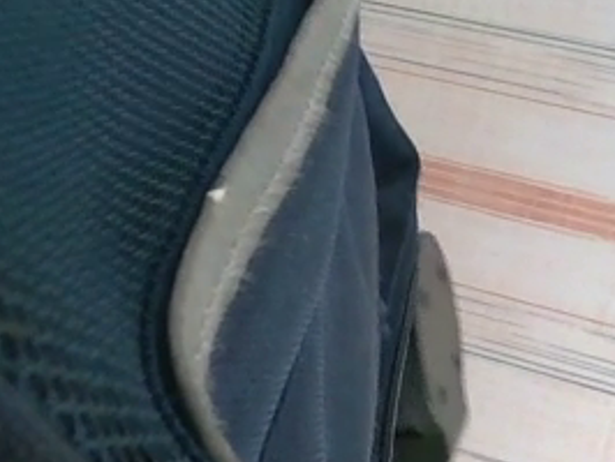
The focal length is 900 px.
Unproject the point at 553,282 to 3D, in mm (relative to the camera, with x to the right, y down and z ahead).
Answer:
(181, 39, 674)

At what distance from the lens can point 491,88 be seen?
696mm

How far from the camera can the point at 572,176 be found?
2.226ft

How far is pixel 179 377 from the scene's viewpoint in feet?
0.23

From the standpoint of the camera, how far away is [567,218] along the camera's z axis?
0.68 meters

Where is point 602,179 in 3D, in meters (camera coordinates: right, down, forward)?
(0.213, -0.036, 0.674)

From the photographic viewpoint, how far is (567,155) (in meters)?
0.68

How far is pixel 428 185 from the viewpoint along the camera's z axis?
2.294 feet

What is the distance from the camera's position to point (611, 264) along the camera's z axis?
2.191 feet

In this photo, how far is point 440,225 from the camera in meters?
0.69

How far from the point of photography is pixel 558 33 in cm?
68.9
